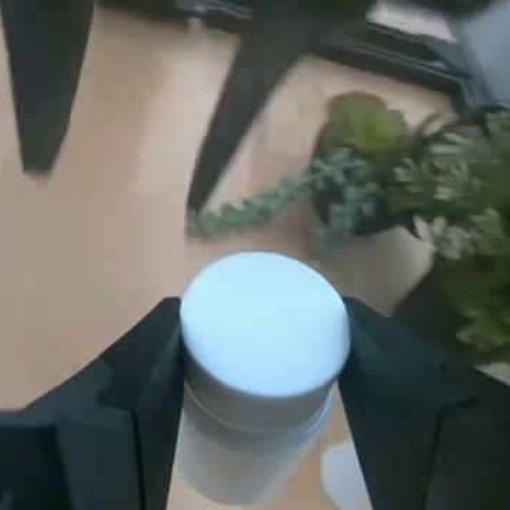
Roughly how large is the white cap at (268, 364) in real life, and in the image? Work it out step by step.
Real size ≈ 4.0 cm
Edges: (258, 253), (274, 429)
Apparent size = √((274 − 258)² + (429 − 253)²) = 177 px
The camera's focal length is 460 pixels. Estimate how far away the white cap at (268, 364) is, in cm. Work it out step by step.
Distance = focal length × real size / apparent size = 460 × 4.0 / 177 = 10.4 cm
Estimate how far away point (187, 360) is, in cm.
9.5
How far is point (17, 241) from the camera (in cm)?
30.3
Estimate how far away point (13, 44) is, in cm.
11.7
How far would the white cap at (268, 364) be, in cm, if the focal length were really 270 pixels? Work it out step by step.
Distance = focal length × real size / apparent size = 270 × 4.0 / 177 = 6.1 cm
